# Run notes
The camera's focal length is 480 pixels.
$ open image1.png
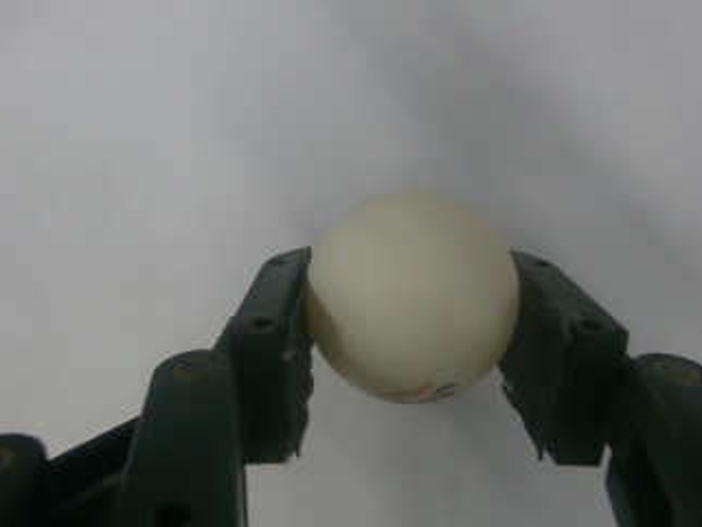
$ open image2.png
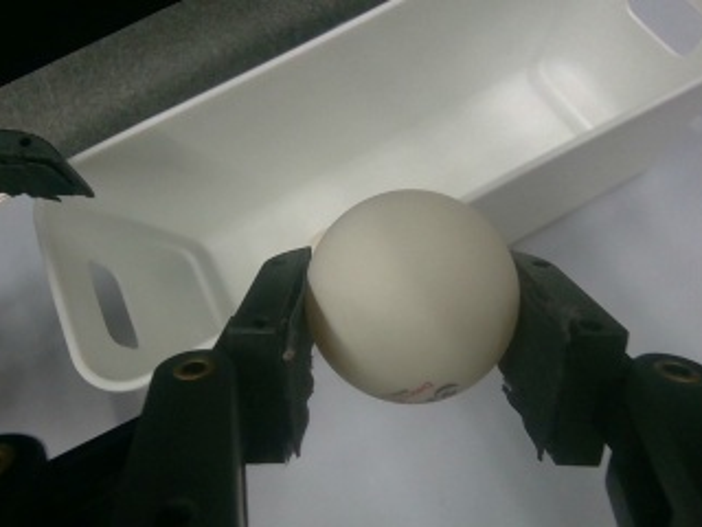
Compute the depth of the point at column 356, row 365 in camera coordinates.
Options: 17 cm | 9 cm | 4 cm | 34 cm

9 cm

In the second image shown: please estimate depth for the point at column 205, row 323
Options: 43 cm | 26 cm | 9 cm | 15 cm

26 cm

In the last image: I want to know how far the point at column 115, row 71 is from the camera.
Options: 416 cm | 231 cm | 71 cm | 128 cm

128 cm

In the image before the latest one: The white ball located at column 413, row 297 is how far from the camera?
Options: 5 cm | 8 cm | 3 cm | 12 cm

8 cm

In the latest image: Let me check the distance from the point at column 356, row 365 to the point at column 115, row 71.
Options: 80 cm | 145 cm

145 cm

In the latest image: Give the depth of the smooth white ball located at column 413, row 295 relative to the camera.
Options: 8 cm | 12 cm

8 cm

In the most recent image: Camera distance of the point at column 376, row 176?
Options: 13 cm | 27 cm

27 cm

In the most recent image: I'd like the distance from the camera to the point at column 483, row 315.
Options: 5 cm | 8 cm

8 cm

